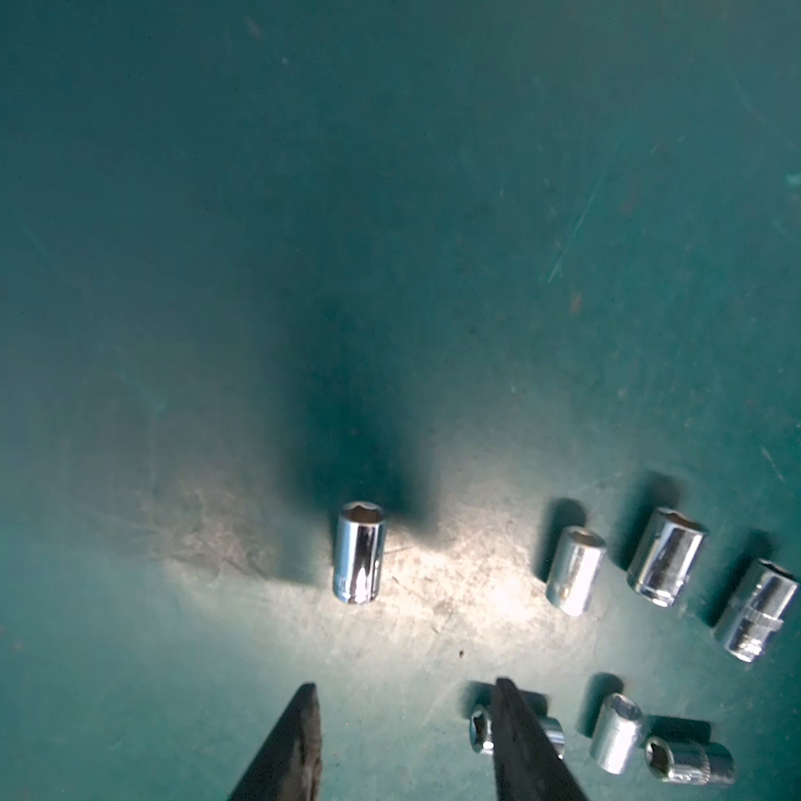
Query: How much does the shiny socket near (749,624) measure along its longest side, in inches? Number only.
Result: 1.1
Query: I'd like the distance from the camera to the shiny socket near (749,624). Use inches. Number only.
Result: 4.9
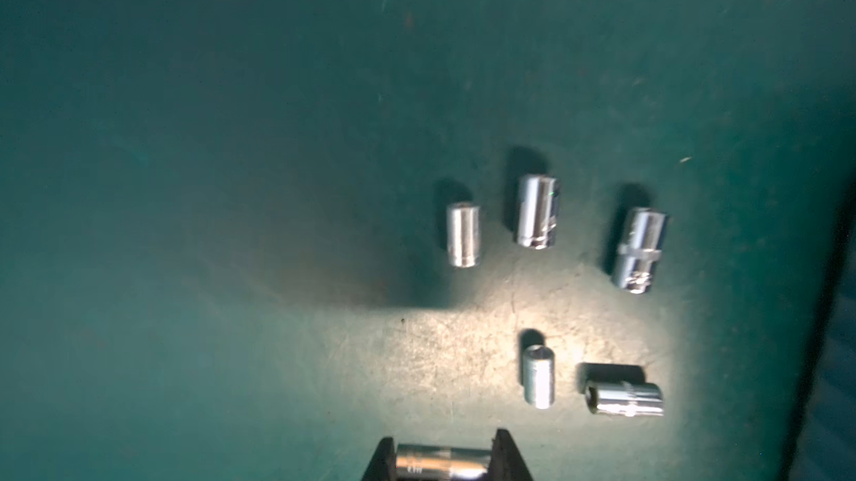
Query: How much does the outer socket near (537,187) measure along its longest side, in inches? Number only.
Result: 0.9
Query: I'd like the distance from the camera to the outer socket near (537,187). Use inches. Number only.
Result: 4.2
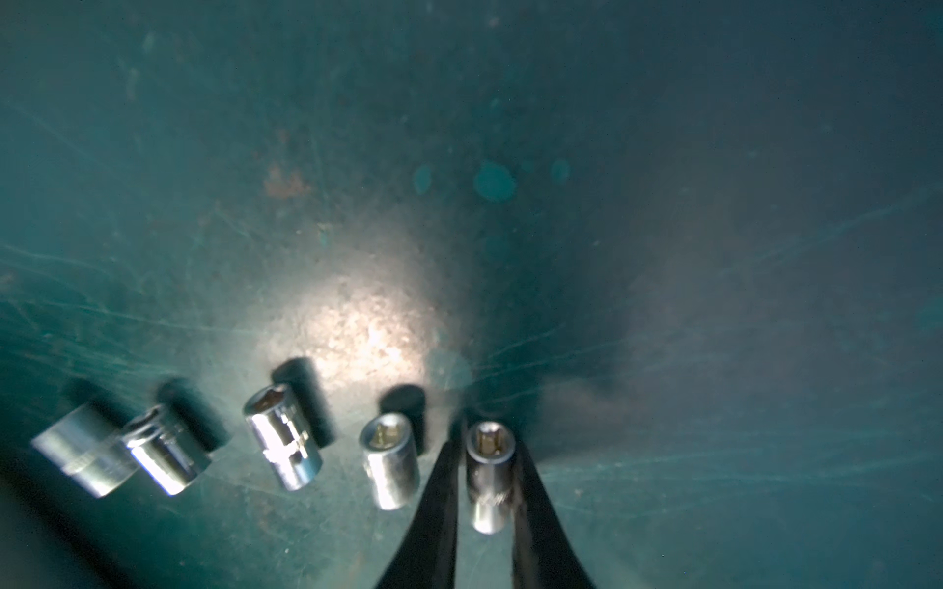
Query: I'd like the distance from the camera to the shiny socket near (388,442). Use inches. Number only.
Result: 3.3
